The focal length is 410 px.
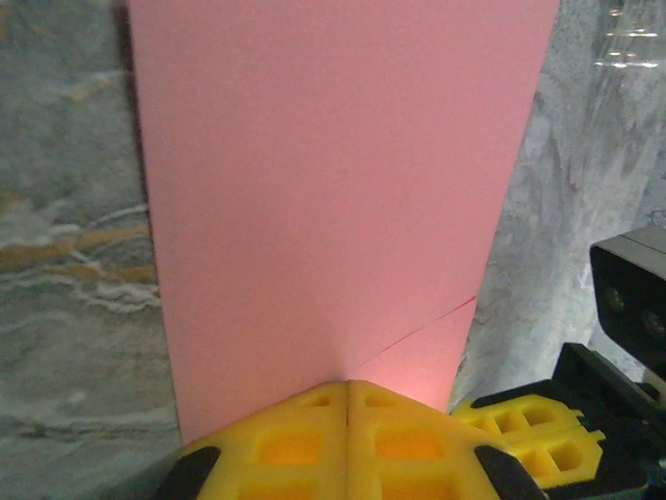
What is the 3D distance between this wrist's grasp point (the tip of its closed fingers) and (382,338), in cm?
1.9

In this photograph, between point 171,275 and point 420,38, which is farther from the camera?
point 420,38

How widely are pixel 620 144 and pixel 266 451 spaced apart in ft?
1.00

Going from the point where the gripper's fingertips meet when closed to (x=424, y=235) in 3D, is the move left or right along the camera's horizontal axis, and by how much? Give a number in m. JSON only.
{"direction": "right", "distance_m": 0.020}

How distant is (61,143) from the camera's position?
40 millimetres

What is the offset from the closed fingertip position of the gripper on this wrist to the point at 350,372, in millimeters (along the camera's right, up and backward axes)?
(1, 7, -2)

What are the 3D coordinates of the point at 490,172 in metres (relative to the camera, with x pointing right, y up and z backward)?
(0.045, 0.023, -0.121)

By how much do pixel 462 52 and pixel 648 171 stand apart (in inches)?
19.23

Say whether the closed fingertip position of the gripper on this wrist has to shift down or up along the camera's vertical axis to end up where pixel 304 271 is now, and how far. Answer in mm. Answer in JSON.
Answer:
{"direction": "up", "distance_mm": 31}

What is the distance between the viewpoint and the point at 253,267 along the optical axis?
0.209 feet

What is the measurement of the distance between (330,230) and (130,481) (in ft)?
0.16

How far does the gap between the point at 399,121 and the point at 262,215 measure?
0.116ft

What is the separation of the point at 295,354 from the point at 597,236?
320 mm

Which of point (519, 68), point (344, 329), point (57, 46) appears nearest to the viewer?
point (57, 46)

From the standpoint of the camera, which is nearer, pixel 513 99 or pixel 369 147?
pixel 369 147

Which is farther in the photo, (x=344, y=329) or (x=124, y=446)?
(x=344, y=329)

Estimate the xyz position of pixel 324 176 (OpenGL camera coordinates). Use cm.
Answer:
(-0.2, 1.3, -6.9)

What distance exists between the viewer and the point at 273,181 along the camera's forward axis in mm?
61

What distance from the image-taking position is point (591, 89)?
0.584 feet

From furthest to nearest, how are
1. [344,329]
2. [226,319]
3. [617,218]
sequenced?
[617,218] → [344,329] → [226,319]

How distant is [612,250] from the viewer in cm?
14.1

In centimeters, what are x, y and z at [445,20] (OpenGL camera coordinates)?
(2.2, 4.6, -8.1)

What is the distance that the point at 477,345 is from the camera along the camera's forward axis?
0.17 metres

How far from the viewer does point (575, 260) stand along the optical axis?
0.910 feet

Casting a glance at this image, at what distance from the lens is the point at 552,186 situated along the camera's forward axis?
0.580ft

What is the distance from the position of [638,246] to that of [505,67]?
0.08 meters

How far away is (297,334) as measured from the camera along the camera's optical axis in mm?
77
